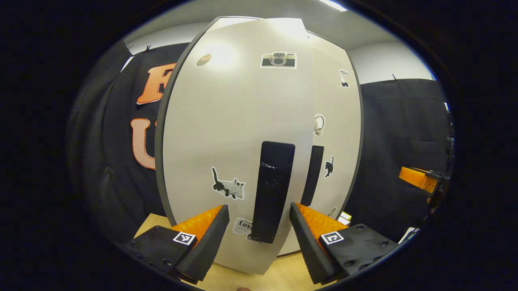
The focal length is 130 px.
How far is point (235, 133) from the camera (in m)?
0.148
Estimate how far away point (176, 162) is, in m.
0.161
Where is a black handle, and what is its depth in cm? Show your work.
Position in the image: (272, 190)
Opposite edges: (256, 190), (287, 195)
Size in pixels = √((287 - 256)² + (195 - 190)²) = 31 px
Actual size ≈ 3.8 cm
Distance = focal length · actual size / size in pixels = 130 · 3.8 / 31 = 15.9 cm
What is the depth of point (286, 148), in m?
0.141
